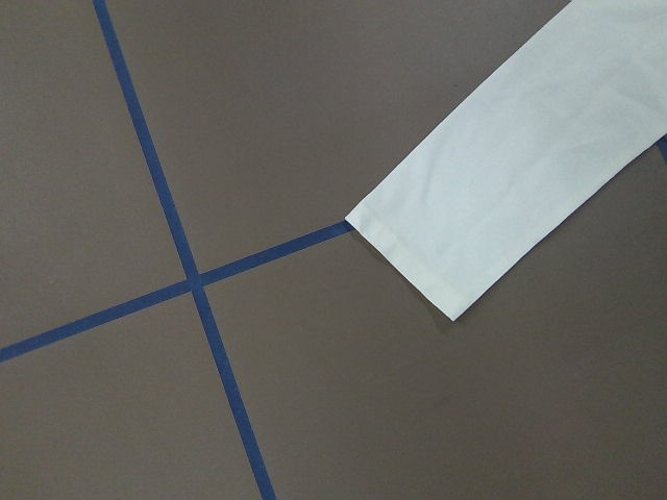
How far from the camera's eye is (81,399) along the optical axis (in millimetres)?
369

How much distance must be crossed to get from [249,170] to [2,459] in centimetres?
29.0

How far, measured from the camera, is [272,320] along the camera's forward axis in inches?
14.91

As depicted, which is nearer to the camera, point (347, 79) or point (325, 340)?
point (325, 340)

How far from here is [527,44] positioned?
0.41 m

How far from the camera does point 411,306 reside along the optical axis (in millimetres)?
381

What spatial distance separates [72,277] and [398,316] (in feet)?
0.85

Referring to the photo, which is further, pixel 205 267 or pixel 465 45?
pixel 465 45

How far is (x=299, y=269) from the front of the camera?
38.5cm

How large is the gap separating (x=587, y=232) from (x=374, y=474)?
0.25 m

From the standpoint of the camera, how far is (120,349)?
1.230 feet

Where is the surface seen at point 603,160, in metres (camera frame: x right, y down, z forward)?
(0.221, -0.076, 0.397)

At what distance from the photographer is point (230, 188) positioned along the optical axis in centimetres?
39.4

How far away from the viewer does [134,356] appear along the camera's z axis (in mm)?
374

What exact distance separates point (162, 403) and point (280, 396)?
9.1 centimetres

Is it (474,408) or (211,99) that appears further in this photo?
(211,99)

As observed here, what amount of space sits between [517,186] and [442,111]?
87mm

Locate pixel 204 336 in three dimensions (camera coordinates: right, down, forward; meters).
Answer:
(-0.100, 0.065, 0.377)

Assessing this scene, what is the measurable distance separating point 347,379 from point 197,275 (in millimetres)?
143

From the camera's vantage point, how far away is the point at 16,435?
0.36 m

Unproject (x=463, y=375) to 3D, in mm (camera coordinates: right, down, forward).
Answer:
(99, 94, 373)
